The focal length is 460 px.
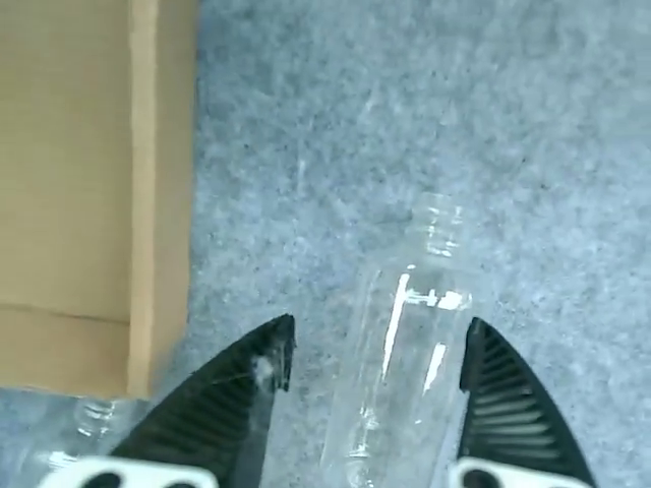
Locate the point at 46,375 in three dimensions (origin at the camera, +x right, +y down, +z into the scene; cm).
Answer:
(-8.3, 3.8, 13.2)

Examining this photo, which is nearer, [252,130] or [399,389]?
[252,130]

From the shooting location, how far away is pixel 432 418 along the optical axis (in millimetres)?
177

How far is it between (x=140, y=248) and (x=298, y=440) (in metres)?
0.106

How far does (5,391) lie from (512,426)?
18.4cm

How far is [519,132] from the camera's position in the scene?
0.146m

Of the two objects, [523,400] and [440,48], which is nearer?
[523,400]

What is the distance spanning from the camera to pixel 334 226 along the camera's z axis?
6.12 inches

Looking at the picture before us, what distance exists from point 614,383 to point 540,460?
4.56 inches

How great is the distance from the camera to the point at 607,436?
0.179m

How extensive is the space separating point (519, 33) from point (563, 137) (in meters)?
0.035

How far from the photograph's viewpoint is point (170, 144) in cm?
12.0

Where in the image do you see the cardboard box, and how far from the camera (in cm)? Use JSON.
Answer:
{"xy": [82, 153], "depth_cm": 14.7}

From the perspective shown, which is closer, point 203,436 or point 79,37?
point 203,436

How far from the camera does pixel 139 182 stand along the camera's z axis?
11.0cm

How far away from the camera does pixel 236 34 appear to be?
139 mm

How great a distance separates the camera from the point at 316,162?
149 millimetres

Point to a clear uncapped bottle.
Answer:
(407, 347)

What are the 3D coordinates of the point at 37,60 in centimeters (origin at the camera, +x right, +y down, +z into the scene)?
(-9.1, -5.6, 14.0)
